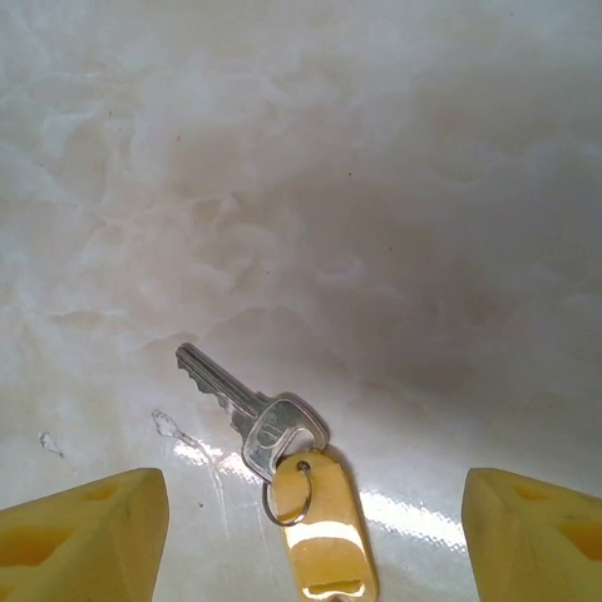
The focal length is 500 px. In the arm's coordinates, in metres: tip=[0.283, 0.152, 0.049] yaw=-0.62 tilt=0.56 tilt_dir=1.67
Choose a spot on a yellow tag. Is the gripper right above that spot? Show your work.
Yellow tag: at (327, 533)
Spot straight below the gripper: (371, 434)
Offset right in the picture ≈ -0.010 m
Offset up in the picture ≈ -0.027 m
Picture right, in the arm's axes = (cos(yaw), sin(yaw)) = (cos(-0.62), sin(-0.62)) = (0.814, -0.581)
Picture up, in the arm's axes = (-sin(yaw), cos(yaw)) = (0.581, 0.814)
Move = offset right * picture right + offset up * picture up = -0.010 * (0.814, -0.581) + (-0.027) * (0.581, 0.814) = (-0.024, -0.016) m
Target = tip + move = (0.283, 0.152) + (-0.024, -0.016) = (0.259, 0.136) m
Distance to move = sqrt((-0.024)^2 + (-0.016)^2) = 0.029 m
Lined up (within 0.02 m)? 0.029 >= 0.02, so no
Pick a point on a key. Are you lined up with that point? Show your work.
Key: at (247, 403)
Spot straight below the gripper: (371, 434)
Offset right in the picture ≈ -0.036 m
Offset up in the picture ≈ 0.005 m
Picture right, in the arm's axes = (cos(yaw), sin(yaw)) = (cos(-0.62), sin(-0.62)) = (0.814, -0.581)
Picture up, in the arm's axes = (-sin(yaw), cos(yaw)) = (0.581, 0.814)
Move = offset right * picture right + offset up * picture up = -0.036 * (0.814, -0.581) + 0.005 * (0.581, 0.814) = (-0.026, 0.025) m
Target = tip + move = (0.283, 0.152) + (-0.026, 0.025) = (0.257, 0.177) m
Distance to move = sqrt((-0.026)^2 + 0.025^2) = 0.036 m
Lined up (within 0.02 m)? 0.036 >= 0.02, so no
